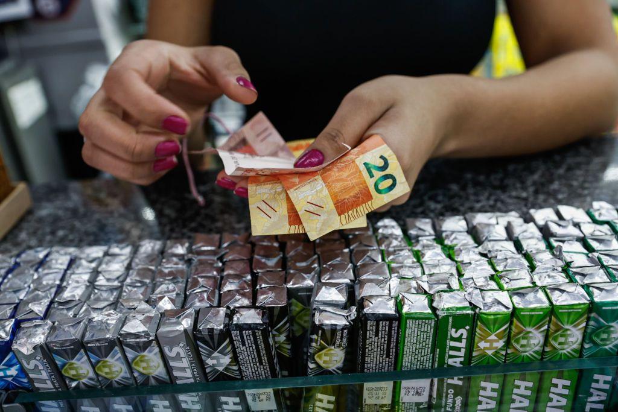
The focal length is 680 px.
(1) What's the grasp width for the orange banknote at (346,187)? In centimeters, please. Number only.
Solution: 5.3
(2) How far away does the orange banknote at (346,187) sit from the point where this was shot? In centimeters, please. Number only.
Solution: 58.1
